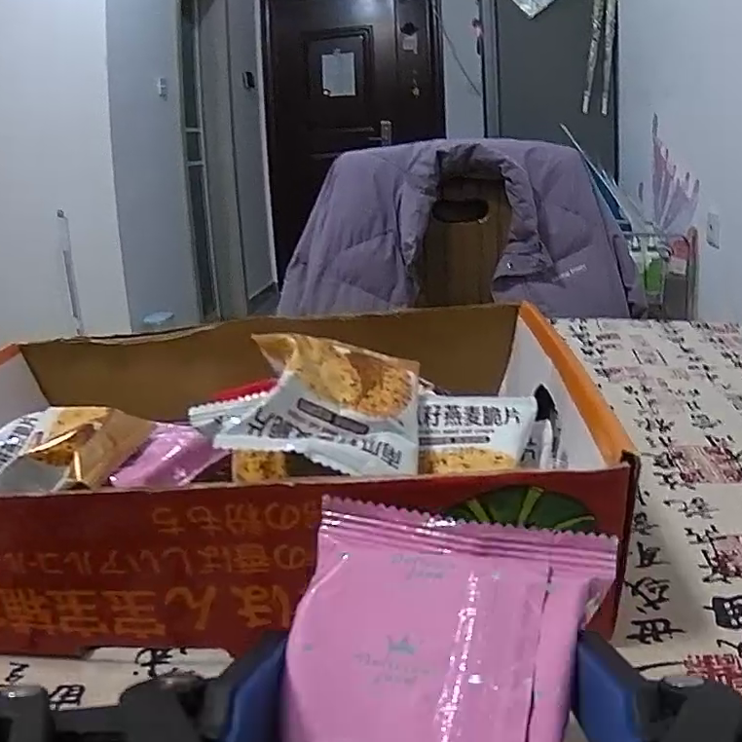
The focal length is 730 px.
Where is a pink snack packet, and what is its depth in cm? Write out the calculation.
Location: (426, 701)
Edges: (287, 644), (567, 712)
Span in pixels = sqrt((567 - 287)**2 + (712 - 644)**2) = 288 px
Actual span ~ 5.3 cm
Depth = focal length * actual span / span in pixels = 730 * 5.3 / 288 = 13.4 cm
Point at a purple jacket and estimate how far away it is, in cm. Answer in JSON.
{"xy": [567, 262], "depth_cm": 114.8}
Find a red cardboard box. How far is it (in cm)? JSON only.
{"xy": [204, 565], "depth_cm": 21.8}
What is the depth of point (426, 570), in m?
0.148
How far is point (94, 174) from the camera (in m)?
2.419
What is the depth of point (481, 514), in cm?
21.3
